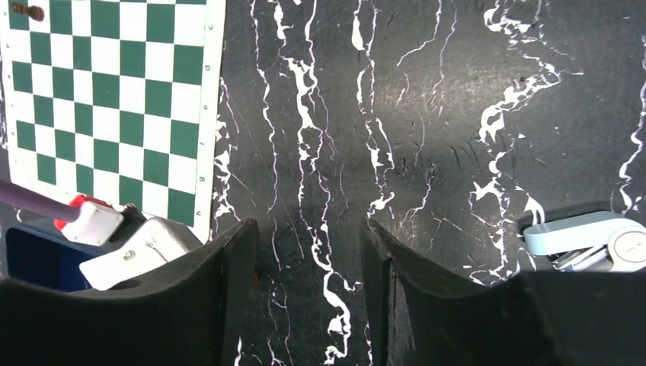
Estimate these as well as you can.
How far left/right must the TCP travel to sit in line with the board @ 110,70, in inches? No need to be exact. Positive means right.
-9
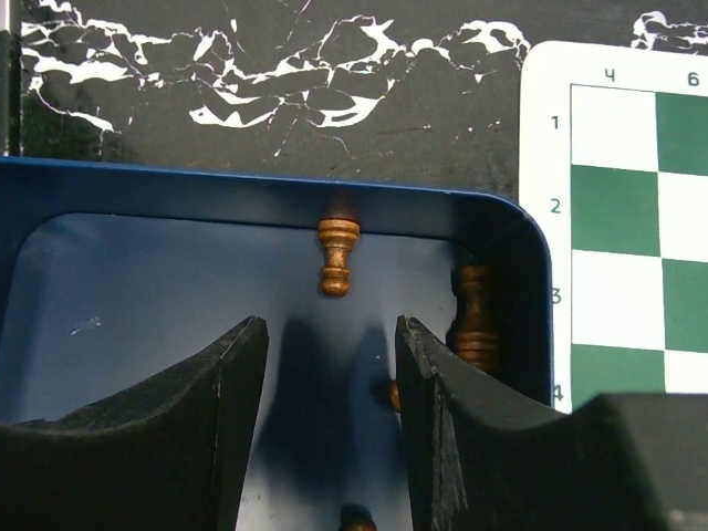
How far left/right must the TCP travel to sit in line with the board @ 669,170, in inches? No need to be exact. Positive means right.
+6
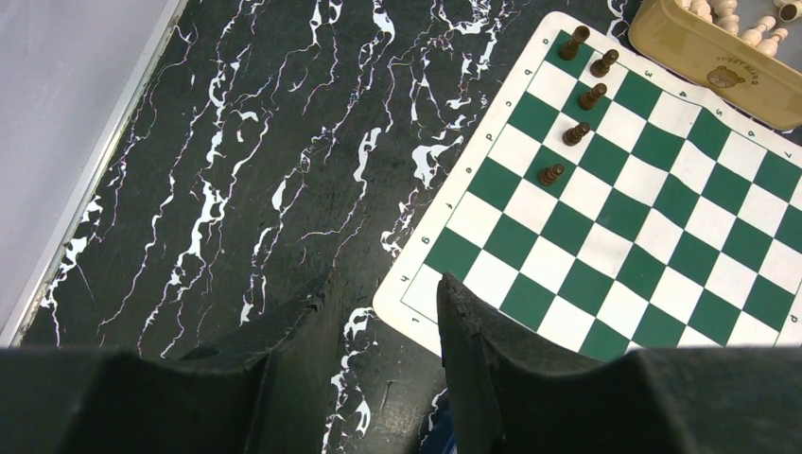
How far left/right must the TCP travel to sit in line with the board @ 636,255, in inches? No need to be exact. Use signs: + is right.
+8
